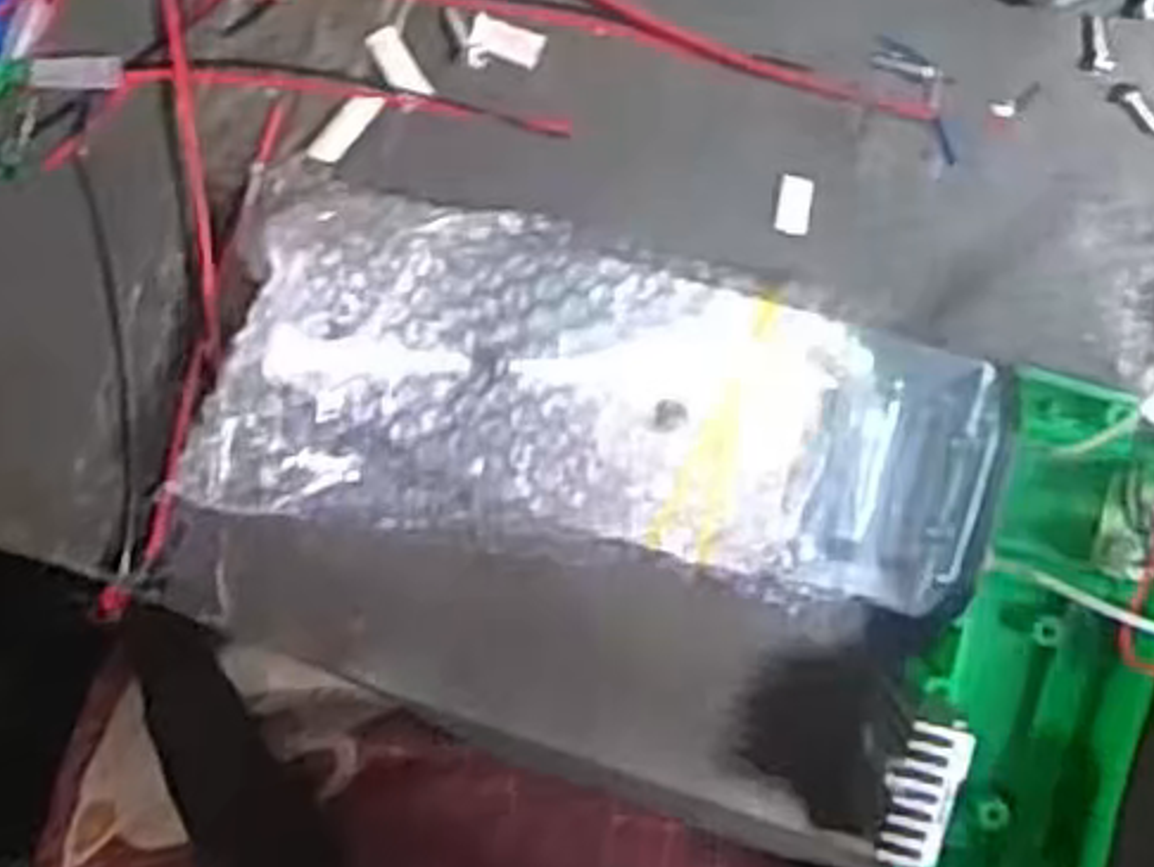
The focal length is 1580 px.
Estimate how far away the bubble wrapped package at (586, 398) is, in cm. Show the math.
Opposite edges: (233, 345), (996, 456)
Real span ≈ 17.0 cm
Span in the image = √((996 - 233)² + (456 - 345)²) = 771 px
Depth = focal length · real span / span in the image = 1580 · 17.0 / 771 = 34.8 cm
